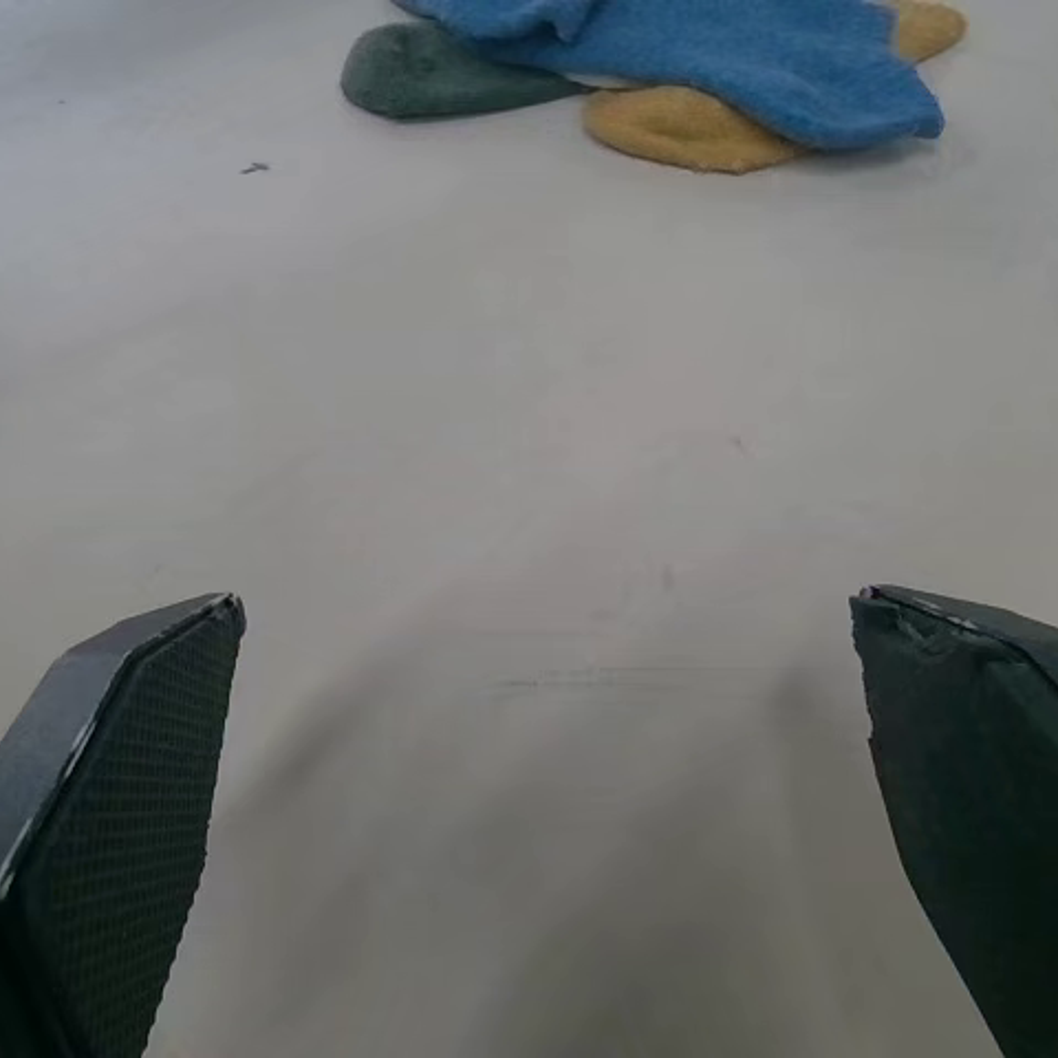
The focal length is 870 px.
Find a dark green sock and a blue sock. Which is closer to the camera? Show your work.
Dark green sock: at (404, 71), depth ~ 29.3 cm
Blue sock: at (812, 67), depth ~ 26.6 cm
Comparison: 26.6 < 29.3
Closer to the camera: blue sock
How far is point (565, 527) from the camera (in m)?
0.162
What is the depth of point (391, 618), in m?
0.151
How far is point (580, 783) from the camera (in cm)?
12.8
